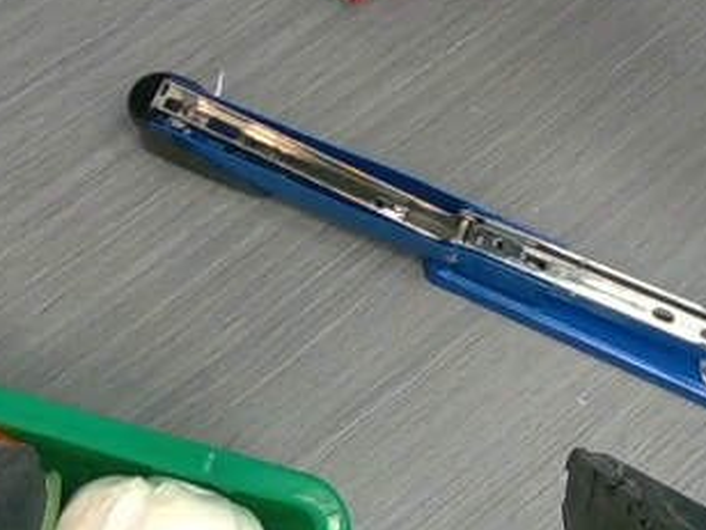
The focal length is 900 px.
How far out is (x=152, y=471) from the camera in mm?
291

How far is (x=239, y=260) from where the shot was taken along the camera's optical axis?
37.3 centimetres

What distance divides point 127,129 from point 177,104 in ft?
0.117

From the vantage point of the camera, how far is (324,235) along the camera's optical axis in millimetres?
381

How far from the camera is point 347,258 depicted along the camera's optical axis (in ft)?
1.245

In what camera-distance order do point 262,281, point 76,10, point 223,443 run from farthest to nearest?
1. point 76,10
2. point 262,281
3. point 223,443

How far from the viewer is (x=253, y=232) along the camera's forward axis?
37.8 cm

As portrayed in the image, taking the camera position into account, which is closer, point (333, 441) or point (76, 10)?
point (333, 441)

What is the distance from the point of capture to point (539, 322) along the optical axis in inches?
14.72

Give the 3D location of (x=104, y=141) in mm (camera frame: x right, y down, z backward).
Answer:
(-105, -52, -382)

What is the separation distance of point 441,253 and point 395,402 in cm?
6.3

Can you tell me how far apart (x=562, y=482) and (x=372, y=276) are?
0.376 ft

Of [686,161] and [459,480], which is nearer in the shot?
[459,480]

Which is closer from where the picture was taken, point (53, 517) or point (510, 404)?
point (53, 517)

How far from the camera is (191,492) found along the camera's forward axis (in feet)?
0.936

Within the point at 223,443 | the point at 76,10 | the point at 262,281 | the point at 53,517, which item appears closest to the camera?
the point at 53,517

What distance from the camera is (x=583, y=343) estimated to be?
375 millimetres

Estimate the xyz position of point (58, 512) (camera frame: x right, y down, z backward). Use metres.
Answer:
(-0.099, 0.083, -0.291)

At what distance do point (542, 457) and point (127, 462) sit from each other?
0.169 meters

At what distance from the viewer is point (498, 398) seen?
36.9 centimetres

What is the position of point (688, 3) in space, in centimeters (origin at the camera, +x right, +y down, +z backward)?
(15.7, -12.1, -43.9)

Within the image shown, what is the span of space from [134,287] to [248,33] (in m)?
0.126

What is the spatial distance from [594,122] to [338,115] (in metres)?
0.115
